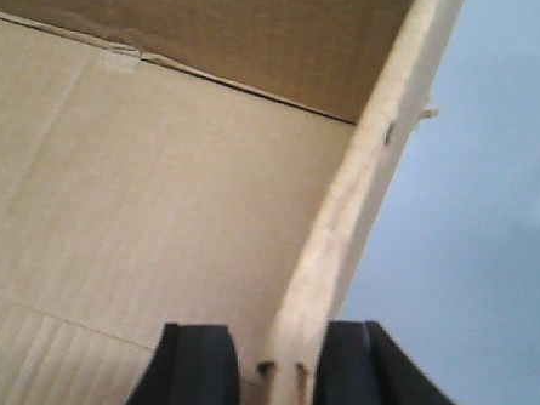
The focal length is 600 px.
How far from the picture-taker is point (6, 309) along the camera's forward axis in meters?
0.282

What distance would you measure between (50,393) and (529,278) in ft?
3.857

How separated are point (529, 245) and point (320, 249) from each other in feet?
4.051

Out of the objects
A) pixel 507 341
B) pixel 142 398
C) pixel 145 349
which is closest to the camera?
pixel 142 398

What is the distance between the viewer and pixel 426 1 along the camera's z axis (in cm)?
13.9

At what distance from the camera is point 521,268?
4.136 feet

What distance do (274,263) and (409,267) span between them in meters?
1.069

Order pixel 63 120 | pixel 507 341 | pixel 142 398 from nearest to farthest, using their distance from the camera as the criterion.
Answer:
pixel 142 398 < pixel 63 120 < pixel 507 341

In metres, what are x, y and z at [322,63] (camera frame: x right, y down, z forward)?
(0.025, -0.066, 0.286)

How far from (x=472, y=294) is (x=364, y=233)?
46.55 inches

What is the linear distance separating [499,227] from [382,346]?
4.260 ft

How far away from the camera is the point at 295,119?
32.1 cm

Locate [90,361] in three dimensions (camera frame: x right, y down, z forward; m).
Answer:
(-0.081, 0.072, 0.271)

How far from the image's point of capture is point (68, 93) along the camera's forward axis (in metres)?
0.328

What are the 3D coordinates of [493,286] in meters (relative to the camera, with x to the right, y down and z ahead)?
(0.458, 0.173, 1.246)

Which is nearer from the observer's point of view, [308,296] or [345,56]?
[308,296]

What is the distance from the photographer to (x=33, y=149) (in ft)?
1.036

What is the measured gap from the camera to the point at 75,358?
10.68 inches

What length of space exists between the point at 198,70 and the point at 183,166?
5.6cm

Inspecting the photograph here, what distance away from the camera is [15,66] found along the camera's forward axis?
1.100 ft

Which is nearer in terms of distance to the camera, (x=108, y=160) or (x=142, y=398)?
(x=142, y=398)

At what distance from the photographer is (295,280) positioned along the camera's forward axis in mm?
104
